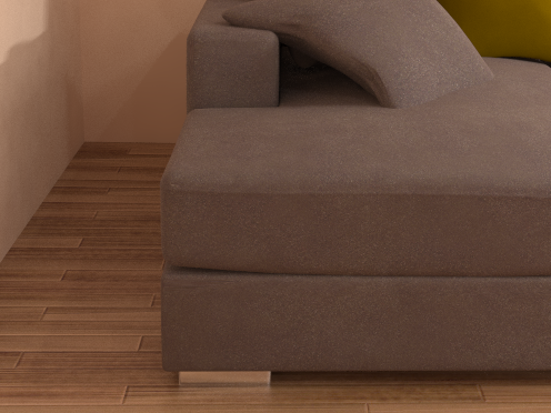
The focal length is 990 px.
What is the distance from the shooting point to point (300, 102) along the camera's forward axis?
286 cm

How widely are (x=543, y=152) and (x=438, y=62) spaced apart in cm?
59

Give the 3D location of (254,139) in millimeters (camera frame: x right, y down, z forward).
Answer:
(-50, -168, 2461)

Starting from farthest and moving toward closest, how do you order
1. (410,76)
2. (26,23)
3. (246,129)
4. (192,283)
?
1. (26,23)
2. (410,76)
3. (246,129)
4. (192,283)

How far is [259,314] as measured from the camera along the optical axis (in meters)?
2.36

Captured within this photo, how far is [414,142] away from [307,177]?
0.32m

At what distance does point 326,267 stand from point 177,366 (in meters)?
0.43

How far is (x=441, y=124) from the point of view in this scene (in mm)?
2527

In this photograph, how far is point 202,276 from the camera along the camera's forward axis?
7.66 ft

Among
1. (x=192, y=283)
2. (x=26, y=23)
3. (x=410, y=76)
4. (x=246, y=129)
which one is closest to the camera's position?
(x=192, y=283)

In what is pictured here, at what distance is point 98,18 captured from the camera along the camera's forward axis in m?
4.21

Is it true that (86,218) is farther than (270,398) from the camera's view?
Yes

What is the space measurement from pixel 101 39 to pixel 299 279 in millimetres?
2248

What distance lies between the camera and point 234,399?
2.40 metres

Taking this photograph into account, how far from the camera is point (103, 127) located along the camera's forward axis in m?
4.38

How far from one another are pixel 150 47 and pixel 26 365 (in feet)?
6.61

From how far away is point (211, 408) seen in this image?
236 cm

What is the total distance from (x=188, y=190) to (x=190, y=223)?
0.08 meters

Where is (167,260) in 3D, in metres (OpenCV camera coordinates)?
(-0.25, 0.12, 2.33)

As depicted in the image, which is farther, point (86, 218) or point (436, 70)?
point (86, 218)

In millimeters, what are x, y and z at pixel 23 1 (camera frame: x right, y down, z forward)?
(-828, -679, 3313)

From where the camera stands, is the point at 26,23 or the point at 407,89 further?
the point at 26,23

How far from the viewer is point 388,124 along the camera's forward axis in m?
2.53
